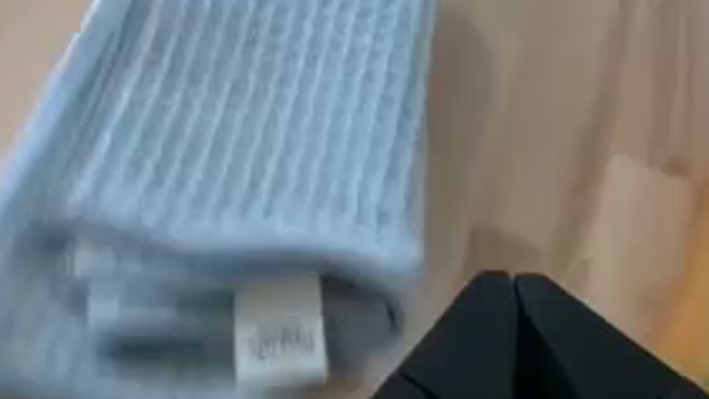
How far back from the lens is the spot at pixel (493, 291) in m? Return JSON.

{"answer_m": 0.096}

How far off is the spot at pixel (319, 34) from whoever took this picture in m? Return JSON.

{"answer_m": 0.270}

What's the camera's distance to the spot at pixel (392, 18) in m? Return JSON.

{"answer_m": 0.272}

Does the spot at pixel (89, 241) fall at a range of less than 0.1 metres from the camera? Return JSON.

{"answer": false}

